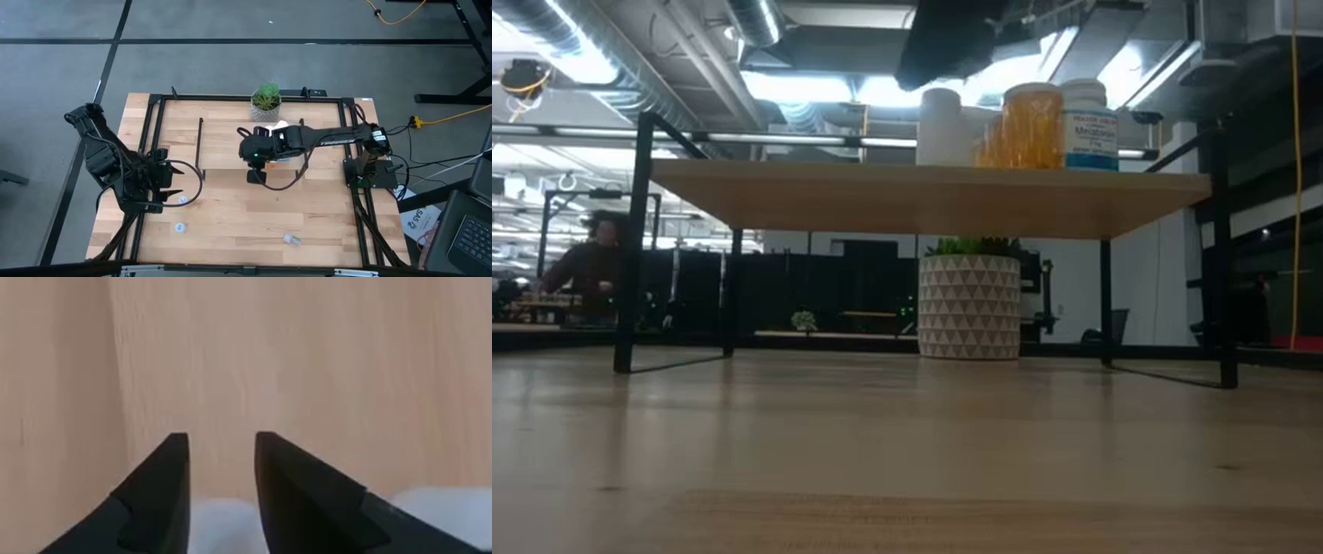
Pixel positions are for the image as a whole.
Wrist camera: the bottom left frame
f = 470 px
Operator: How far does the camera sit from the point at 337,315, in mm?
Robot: 193 mm
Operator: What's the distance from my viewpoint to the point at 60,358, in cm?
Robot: 31 cm
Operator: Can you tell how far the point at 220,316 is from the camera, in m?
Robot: 0.18 m
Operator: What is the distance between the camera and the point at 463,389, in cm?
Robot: 20 cm
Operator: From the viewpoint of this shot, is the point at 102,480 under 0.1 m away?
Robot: No
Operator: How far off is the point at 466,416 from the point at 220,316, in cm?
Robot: 11 cm
